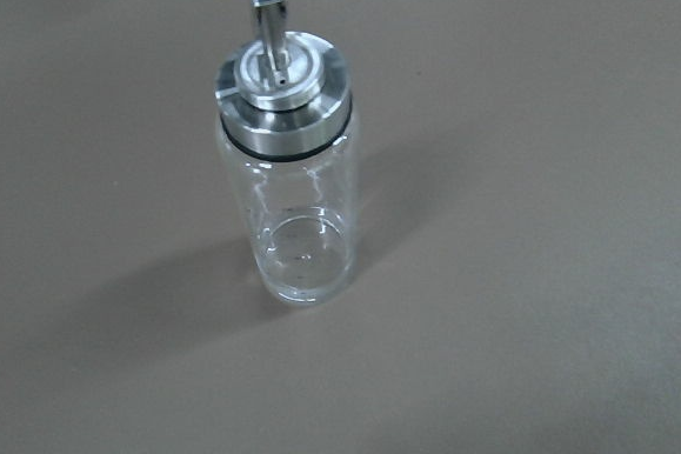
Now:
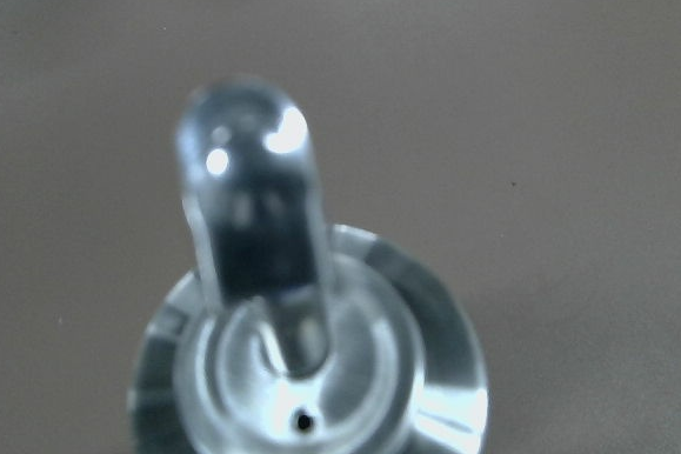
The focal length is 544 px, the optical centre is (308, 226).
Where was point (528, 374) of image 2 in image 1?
[428, 185]
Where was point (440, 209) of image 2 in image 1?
[371, 92]
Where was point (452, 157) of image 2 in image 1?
[378, 58]
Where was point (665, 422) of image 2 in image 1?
[510, 203]
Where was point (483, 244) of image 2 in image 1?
[400, 111]
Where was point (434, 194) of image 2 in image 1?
[366, 83]
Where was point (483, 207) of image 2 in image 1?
[400, 89]
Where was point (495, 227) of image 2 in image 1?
[408, 100]
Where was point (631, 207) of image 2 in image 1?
[496, 81]
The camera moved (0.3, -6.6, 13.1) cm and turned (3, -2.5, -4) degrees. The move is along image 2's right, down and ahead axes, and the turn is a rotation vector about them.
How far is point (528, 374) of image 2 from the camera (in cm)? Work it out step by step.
Same point in image 1: (428, 185)
Lens distortion: small
With the camera's turn undone = (428, 185) rotated by (-3, 2.5, 4) degrees = (454, 223)
Shift in y = 223 − 374 = -151 px
Pixels from centre = 223 − 226 = -3 px
Depth = (focal length × move down − pixels from centre × move ahead) ÷ shift = (544 × (-6.6) − (-3) × 13.1) ÷ (-151) = (-3590.4 − (-39.3)) ÷ (-151) = -3551.1 ÷ (-151) = 23.5 cm
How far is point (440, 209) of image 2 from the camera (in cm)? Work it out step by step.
Same point in image 1: (371, 92)
Lens distortion: small
With the camera's turn undone = (371, 92) rotated by (-3, 2.5, 4) degrees = (403, 127)
Shift in y = 127 − 209 = -82 px
Pixels from centre = 127 − 226 = -99 px
Depth = (focal length × move down − pixels from centre × move ahead) ÷ shift = (544 × (-6.6) − (-99) × 13.1) ÷ (-82) = (-3590.4 − (-1296.9)) ÷ (-82) = -2293.5 ÷ (-82) = 28.0 cm
